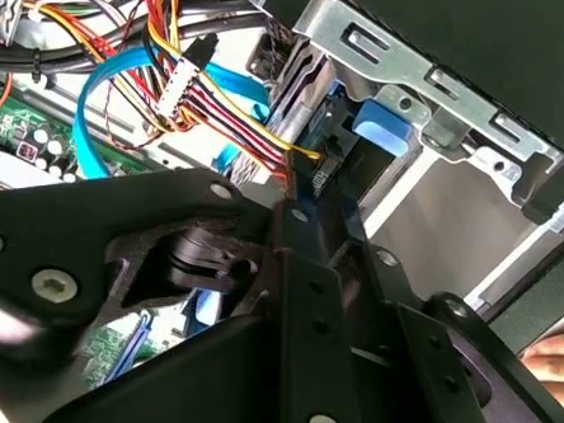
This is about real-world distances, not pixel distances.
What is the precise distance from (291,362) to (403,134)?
0.09 m

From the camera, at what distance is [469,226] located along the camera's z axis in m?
0.22

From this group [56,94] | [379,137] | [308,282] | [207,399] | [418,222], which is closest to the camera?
[207,399]

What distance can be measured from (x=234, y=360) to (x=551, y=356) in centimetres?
38.1

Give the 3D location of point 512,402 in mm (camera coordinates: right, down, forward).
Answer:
(46, 38, 99)

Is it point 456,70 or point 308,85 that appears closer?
point 456,70

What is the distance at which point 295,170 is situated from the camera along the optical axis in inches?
5.79

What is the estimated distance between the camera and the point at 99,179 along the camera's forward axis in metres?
0.09

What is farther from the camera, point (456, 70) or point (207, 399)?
point (456, 70)

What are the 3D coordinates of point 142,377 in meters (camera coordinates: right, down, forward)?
(-0.019, 0.023, 0.068)

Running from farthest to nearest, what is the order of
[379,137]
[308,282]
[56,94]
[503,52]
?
[56,94] > [379,137] > [503,52] > [308,282]

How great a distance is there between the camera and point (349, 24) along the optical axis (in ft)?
0.41

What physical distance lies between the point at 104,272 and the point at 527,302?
0.14 metres

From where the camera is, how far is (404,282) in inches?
4.76

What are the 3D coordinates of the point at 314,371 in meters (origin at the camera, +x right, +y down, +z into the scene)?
(0.005, 0.023, 0.073)

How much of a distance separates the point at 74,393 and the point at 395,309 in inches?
2.40

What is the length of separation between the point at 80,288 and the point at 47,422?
0.02 metres

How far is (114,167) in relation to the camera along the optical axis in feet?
1.02

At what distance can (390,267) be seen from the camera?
0.409 ft

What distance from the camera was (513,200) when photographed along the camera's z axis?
15.6cm

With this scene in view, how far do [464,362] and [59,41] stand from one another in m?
0.27

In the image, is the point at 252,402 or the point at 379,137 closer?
the point at 252,402

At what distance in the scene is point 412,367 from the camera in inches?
3.41
